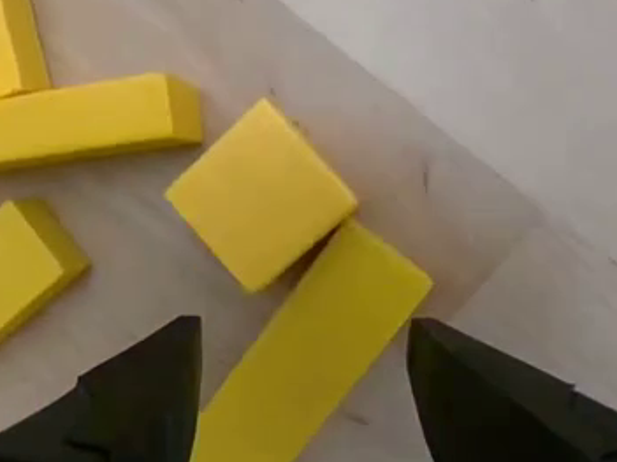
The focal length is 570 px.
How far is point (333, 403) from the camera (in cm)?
13.7
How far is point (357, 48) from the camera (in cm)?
14.2
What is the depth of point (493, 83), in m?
0.138
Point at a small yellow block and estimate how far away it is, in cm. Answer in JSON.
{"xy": [134, 113], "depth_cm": 12.8}
